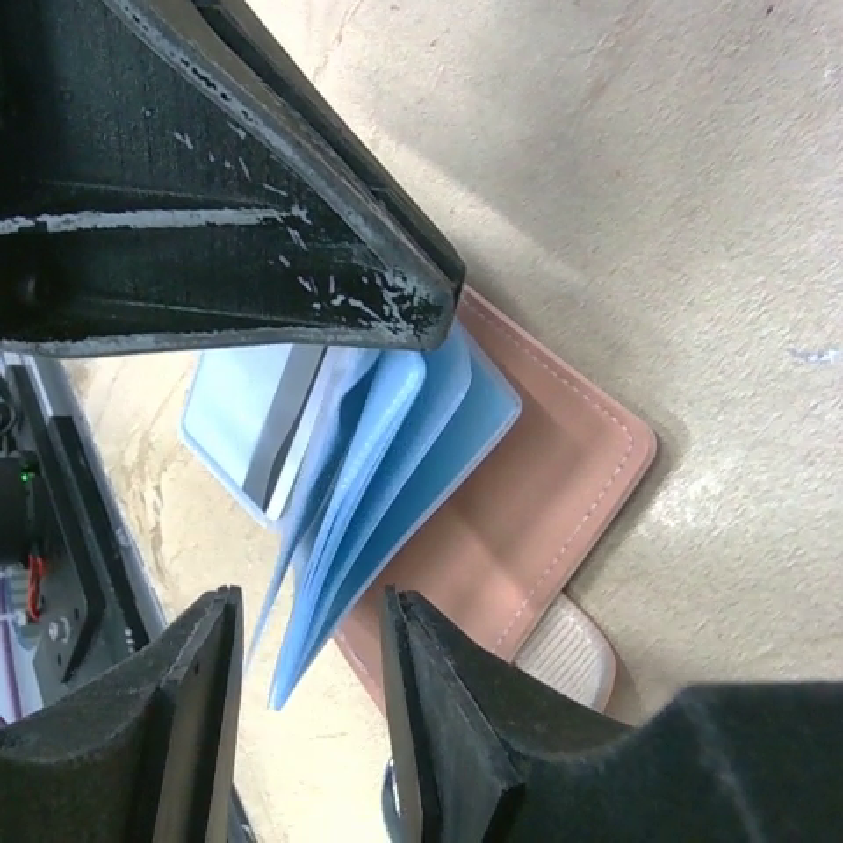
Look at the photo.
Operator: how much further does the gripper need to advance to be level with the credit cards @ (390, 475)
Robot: Approx. 2.7 centimeters.
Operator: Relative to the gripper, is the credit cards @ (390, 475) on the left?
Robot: no
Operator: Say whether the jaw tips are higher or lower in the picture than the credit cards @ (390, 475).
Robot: Lower.
